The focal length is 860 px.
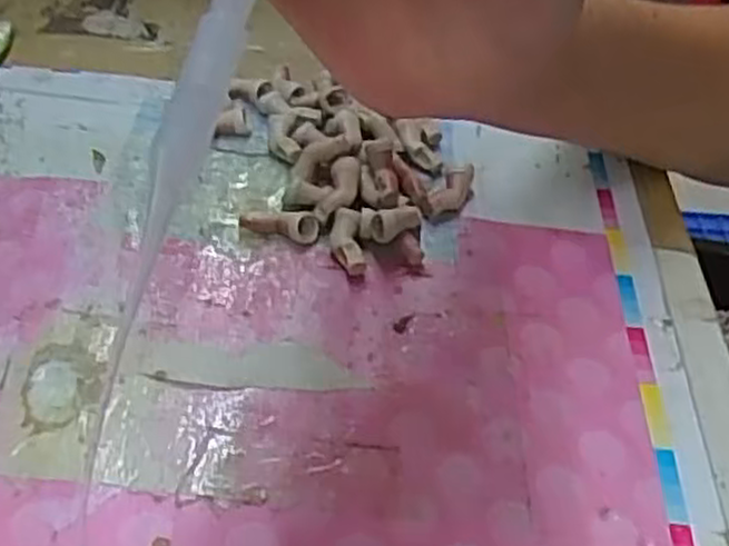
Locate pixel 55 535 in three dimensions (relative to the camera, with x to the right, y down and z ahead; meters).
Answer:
(-0.067, 0.057, 0.186)

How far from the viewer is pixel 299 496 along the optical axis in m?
0.199

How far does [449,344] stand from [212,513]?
77mm

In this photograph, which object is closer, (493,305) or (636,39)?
(636,39)

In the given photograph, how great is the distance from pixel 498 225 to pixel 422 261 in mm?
30

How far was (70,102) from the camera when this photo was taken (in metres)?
0.290

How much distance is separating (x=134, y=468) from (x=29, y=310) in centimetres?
5.8

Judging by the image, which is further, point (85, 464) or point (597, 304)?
point (597, 304)

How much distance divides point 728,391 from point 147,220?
168 mm

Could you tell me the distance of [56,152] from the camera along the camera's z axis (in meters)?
0.272

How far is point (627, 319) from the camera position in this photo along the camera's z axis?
24.6cm

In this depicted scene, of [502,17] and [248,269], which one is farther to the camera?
[248,269]

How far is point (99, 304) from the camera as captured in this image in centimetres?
23.1

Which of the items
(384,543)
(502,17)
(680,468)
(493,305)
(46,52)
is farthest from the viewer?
(46,52)

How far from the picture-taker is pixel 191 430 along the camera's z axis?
20.8cm

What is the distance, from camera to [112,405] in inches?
8.27

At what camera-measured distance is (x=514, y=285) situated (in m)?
0.251

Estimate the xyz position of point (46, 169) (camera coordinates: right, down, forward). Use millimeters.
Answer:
(-100, -33, 267)

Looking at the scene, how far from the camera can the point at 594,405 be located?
0.225 meters

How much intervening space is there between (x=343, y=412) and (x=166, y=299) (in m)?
0.059

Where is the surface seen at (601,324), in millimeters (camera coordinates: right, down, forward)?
(66, 14, 245)

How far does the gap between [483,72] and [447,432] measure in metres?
0.091

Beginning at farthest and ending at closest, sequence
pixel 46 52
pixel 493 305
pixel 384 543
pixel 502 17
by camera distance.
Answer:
pixel 46 52
pixel 493 305
pixel 384 543
pixel 502 17
